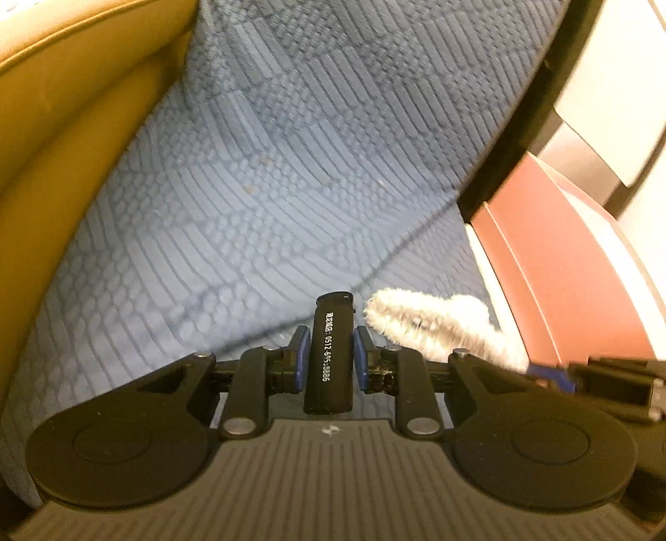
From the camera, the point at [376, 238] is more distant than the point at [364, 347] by 0.16 m.
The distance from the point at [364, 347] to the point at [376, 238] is 0.18 m.
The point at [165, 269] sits 0.18 m from the camera.
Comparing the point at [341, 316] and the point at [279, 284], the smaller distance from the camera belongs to the point at [341, 316].
